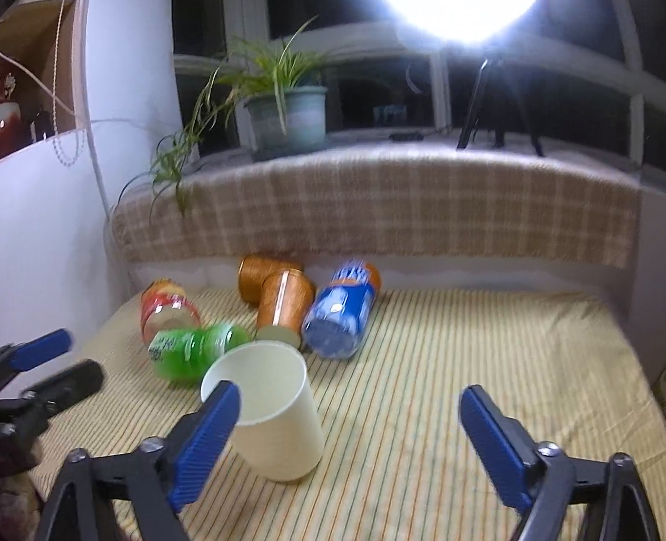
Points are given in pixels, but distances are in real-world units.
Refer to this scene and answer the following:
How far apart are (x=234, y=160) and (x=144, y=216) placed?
0.710ft

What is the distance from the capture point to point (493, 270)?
14.94 inches

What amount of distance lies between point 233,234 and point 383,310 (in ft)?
0.844

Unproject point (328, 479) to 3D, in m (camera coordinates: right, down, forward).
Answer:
(-0.006, 0.166, 0.198)

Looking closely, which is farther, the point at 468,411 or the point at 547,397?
the point at 547,397

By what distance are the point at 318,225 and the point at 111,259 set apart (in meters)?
0.484

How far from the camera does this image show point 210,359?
0.892 ft

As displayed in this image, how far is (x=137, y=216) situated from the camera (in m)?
0.493

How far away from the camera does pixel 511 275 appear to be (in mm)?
374

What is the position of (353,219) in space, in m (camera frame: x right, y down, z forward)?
(0.028, -0.068, 0.397)

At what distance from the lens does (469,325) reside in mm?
342

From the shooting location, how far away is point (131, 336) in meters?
0.414

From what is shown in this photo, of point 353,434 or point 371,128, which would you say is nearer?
point 353,434

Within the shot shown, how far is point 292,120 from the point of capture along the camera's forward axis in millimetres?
454

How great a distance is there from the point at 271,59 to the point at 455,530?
635 mm

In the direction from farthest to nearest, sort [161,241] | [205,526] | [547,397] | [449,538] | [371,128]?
[371,128] → [161,241] → [547,397] → [205,526] → [449,538]

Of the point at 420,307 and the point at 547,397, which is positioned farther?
the point at 420,307

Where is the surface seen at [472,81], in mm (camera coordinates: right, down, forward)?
(484, -699, 846)

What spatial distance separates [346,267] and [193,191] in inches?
10.95

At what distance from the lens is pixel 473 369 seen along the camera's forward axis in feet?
0.912

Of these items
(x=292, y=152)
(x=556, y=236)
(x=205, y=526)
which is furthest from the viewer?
(x=292, y=152)

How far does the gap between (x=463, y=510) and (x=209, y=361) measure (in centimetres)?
26.4

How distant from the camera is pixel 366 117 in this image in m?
1.060
